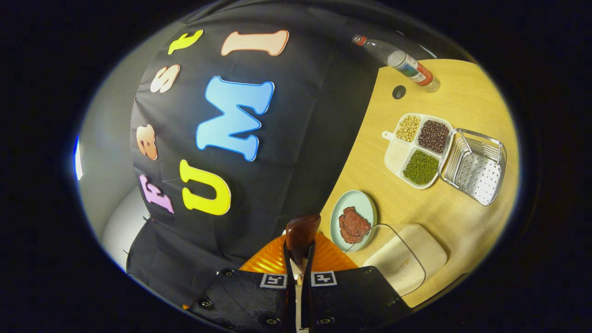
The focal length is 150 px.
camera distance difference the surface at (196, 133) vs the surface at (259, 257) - 45 centimeters
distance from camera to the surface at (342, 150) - 58 centimeters
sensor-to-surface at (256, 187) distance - 64 centimeters
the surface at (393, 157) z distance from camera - 30 centimeters
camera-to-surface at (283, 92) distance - 48 centimeters
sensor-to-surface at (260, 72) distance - 44 centimeters
